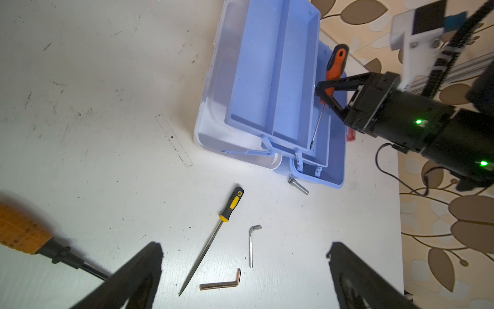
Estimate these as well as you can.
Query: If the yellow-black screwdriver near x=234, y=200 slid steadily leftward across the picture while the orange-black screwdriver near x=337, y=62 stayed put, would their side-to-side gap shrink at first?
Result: no
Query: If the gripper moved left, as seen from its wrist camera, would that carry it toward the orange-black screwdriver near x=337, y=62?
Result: no
